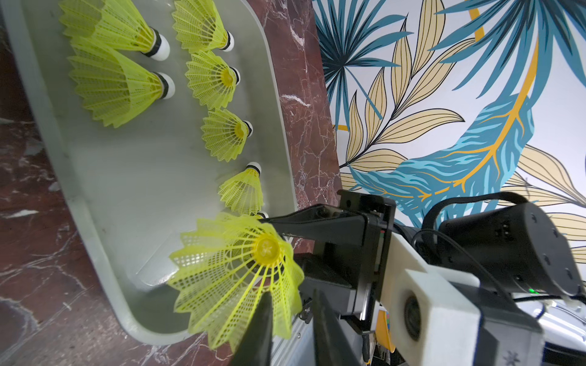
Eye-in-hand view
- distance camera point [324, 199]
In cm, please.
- 59.0 cm
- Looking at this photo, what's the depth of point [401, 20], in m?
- 0.542 m
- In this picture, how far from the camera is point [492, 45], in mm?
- 468 mm
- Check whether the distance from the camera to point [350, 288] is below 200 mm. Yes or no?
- yes
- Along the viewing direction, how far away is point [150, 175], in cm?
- 22.8 cm
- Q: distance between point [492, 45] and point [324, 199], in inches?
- 20.1 in
